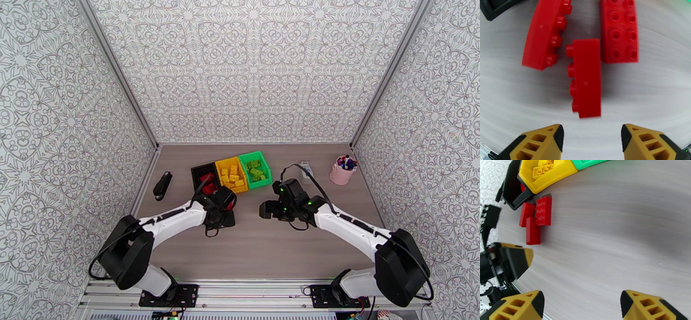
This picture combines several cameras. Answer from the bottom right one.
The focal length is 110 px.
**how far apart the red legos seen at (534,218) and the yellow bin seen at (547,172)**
11.2 cm

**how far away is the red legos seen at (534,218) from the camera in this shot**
24.2 cm

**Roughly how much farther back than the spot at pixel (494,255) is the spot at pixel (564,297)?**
8.0 cm

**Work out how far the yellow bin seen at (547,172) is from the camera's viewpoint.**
18.0 cm

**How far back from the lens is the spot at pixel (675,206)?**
11.8 cm

